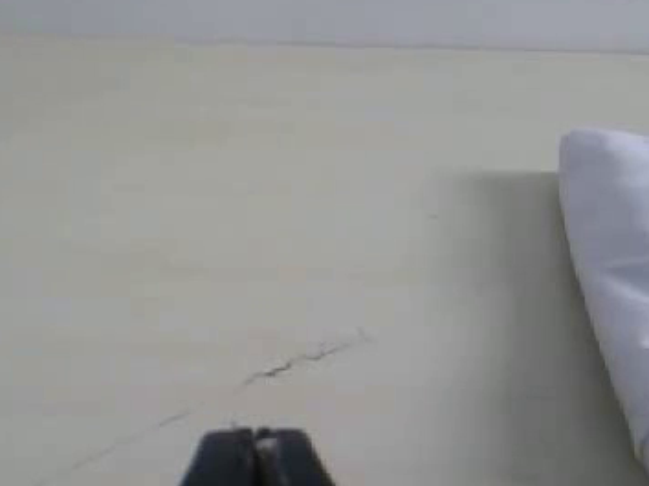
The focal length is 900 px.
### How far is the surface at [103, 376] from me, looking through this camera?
37.5 cm

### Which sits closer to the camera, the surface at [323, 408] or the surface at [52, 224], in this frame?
the surface at [323, 408]

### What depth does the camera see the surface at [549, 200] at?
51.0 cm

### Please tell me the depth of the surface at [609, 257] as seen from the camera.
41.4 cm

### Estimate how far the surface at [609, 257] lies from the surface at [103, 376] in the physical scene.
22.8 cm

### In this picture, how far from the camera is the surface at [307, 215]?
48.4 cm

